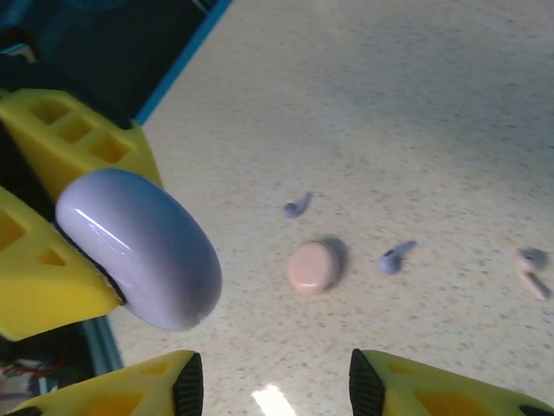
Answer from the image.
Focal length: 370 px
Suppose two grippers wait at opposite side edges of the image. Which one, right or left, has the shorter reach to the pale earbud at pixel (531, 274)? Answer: right
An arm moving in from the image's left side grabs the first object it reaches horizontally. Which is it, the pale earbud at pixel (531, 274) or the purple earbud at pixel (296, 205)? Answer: the purple earbud
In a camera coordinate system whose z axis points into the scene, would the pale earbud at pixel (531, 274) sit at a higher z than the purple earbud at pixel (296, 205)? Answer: no
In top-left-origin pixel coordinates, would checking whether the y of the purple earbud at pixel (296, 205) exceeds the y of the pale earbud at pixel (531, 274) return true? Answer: no
